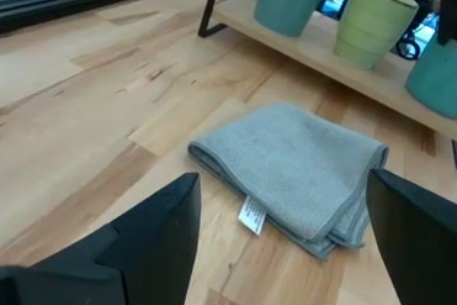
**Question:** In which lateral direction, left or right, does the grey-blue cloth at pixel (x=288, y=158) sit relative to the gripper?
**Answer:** right

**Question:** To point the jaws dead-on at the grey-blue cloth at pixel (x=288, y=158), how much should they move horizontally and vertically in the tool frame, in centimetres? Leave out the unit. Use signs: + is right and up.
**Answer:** [3.0, -11.1]

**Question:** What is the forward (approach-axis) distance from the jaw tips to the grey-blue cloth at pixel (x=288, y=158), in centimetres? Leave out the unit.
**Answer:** 25.1

